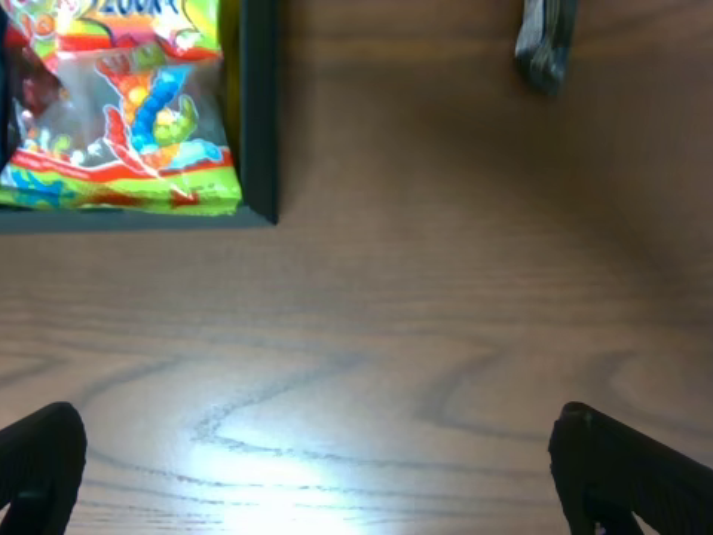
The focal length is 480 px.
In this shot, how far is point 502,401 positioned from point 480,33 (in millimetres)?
227

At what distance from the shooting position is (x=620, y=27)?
0.307 metres

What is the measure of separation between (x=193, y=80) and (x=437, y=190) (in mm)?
156

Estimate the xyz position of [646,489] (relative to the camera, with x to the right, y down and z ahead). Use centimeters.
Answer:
(4.2, 3.3, 7.4)

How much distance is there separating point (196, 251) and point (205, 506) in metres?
0.160

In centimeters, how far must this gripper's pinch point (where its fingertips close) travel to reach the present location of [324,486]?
22.4

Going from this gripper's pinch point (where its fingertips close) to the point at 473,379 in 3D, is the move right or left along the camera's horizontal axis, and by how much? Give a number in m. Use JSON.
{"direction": "right", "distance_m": 0.078}

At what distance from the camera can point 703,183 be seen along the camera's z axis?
30.3 cm

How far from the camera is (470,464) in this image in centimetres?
29.6

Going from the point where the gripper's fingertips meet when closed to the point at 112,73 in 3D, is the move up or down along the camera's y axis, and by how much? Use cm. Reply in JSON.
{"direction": "up", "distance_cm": 12.2}

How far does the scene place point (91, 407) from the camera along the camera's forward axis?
0.296m

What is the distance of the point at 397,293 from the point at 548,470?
0.137 m

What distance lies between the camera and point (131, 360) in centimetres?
29.7

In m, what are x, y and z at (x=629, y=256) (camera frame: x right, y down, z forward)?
(0.162, -0.007, 0.301)

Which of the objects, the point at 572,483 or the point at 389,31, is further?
the point at 389,31

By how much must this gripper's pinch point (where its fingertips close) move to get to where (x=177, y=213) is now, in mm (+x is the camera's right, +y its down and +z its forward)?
(-73, -59, 119)

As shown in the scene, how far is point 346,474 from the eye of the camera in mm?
295

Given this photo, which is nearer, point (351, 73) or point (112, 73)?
point (112, 73)

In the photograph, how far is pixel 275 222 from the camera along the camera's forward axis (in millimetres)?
296

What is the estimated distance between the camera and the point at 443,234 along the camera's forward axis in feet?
0.988

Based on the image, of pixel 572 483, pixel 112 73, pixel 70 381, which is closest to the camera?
pixel 572 483

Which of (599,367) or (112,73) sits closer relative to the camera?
(112,73)

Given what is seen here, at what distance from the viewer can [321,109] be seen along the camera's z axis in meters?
0.304

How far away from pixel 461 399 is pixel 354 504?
0.092 meters

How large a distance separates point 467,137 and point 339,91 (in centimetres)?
8.5

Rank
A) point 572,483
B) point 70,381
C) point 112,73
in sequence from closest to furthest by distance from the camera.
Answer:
point 572,483 < point 112,73 < point 70,381

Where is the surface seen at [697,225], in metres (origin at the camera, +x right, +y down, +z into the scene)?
(0.201, -0.025, 0.302)
